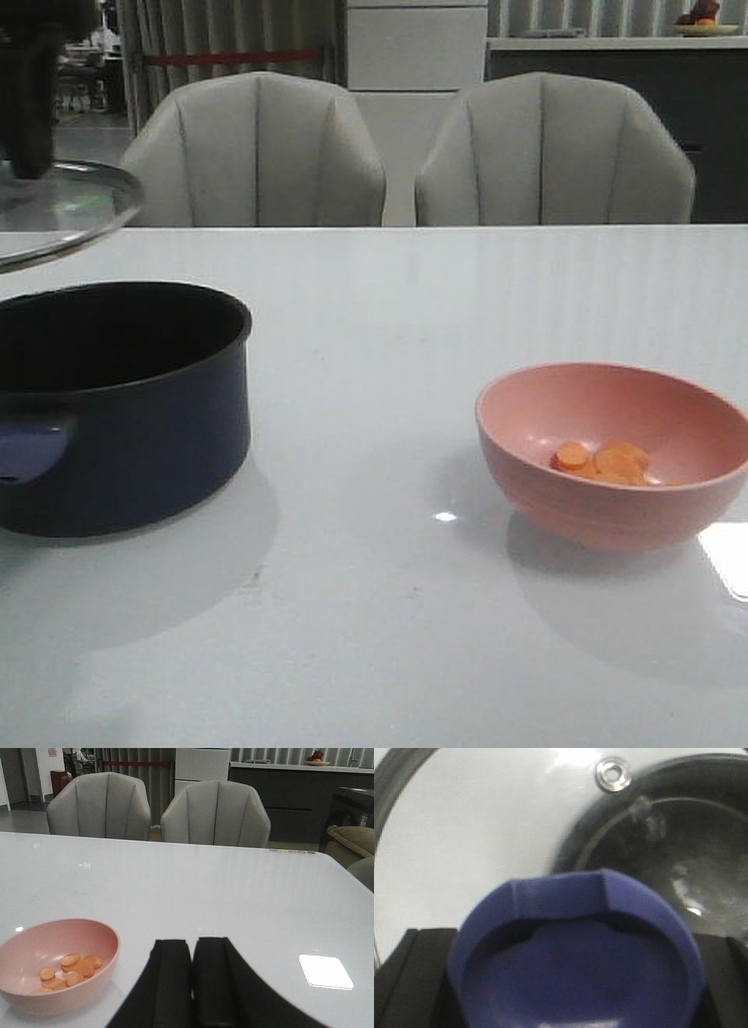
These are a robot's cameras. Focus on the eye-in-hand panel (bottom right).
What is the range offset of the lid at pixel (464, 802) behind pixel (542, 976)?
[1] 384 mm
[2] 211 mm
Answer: [2] 211 mm
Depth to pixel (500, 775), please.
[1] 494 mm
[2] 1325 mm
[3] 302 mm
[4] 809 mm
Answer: [3] 302 mm
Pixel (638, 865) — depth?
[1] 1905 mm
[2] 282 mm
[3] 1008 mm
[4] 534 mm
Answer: [2] 282 mm
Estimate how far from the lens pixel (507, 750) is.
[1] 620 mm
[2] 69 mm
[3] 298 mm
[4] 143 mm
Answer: [3] 298 mm
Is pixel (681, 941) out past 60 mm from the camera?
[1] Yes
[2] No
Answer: [1] Yes
